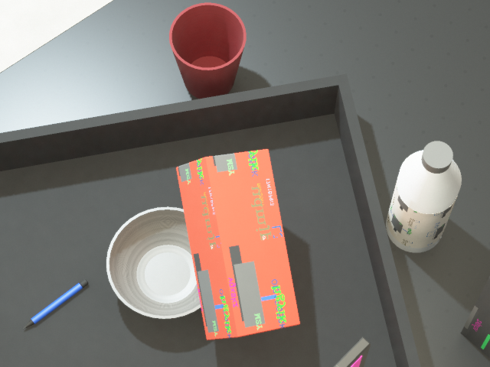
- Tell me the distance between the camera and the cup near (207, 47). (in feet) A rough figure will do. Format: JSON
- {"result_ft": 5}
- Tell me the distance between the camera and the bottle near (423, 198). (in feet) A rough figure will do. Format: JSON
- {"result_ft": 5}
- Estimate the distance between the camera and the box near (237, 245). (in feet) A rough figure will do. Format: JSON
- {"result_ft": 5}
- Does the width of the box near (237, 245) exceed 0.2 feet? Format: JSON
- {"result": true}
